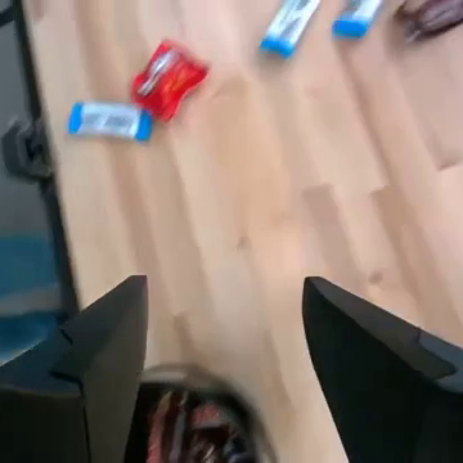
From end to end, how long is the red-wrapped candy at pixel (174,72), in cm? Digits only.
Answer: 7.4
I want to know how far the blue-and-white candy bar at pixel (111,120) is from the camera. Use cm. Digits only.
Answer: 44.3
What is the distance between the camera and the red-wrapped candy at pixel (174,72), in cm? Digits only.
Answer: 41.9
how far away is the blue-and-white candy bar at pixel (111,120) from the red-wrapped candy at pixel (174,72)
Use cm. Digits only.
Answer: 8.3
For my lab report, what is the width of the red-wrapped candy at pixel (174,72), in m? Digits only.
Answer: 0.050
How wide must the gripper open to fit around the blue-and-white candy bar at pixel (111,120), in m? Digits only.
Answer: 0.035
